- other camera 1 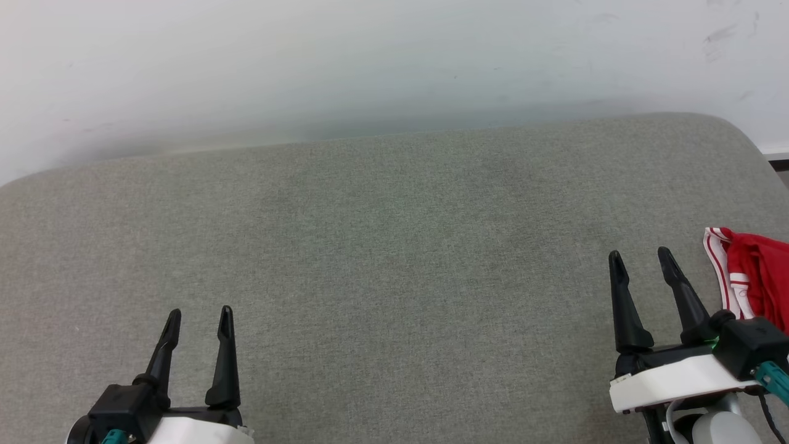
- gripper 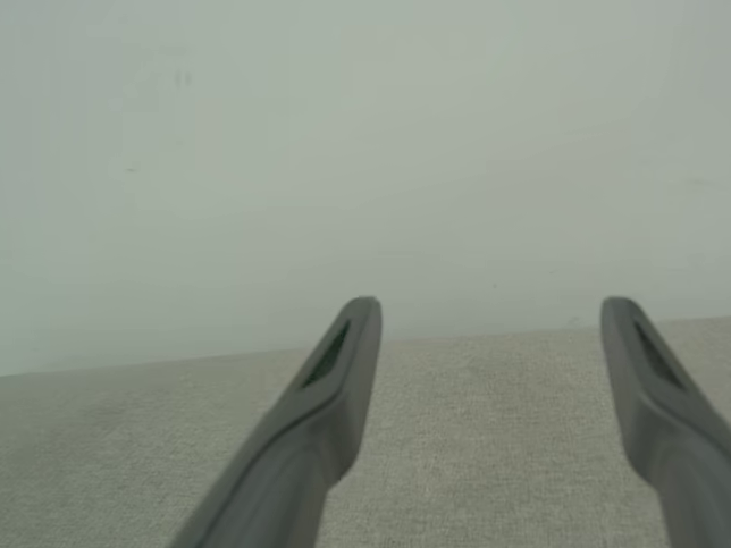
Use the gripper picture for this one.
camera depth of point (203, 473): 377 mm.
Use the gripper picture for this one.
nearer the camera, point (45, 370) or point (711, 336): Point (711, 336).
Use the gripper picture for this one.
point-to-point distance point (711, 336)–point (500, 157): 297 mm.
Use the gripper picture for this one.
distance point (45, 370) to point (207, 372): 493 mm.
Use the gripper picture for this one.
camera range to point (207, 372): 537 mm.
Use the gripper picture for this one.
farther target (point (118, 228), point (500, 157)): Point (118, 228).
